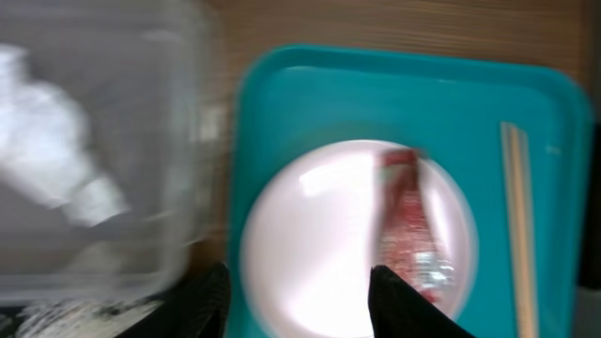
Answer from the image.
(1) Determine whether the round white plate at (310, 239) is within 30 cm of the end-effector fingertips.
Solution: yes
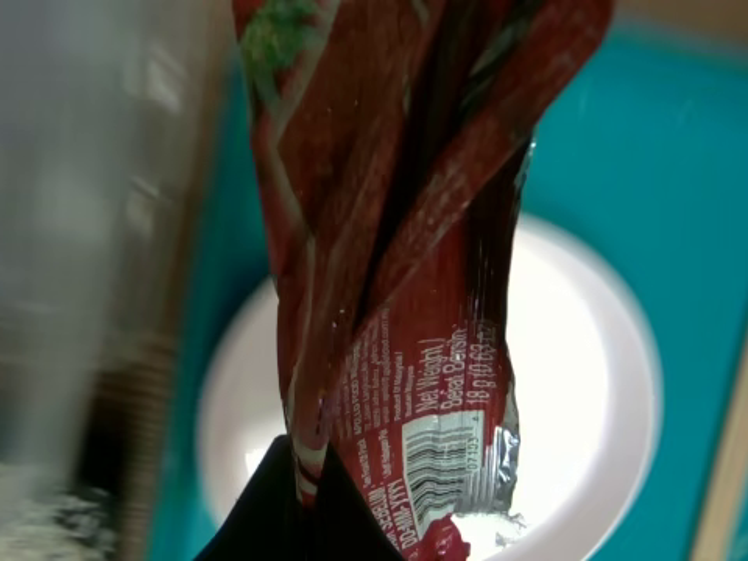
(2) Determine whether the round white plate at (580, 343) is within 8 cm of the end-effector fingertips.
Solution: no
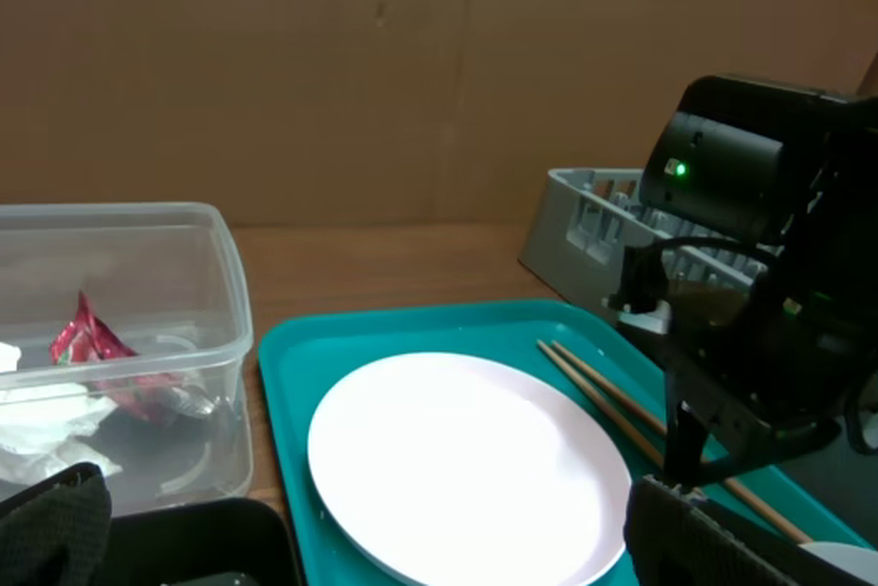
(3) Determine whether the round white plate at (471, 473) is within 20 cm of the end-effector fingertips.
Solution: no
